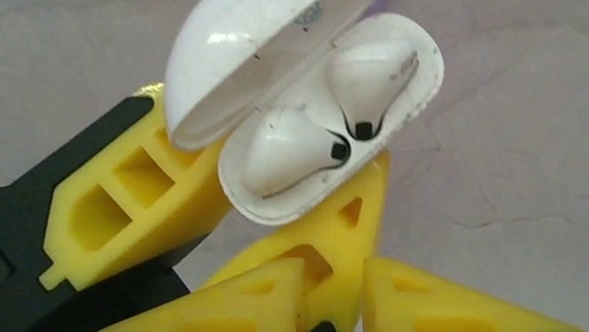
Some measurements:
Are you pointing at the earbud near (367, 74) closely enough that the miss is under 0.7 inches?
no
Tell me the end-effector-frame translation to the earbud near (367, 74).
right 0.2 inches / up 1.4 inches / forward 0.6 inches
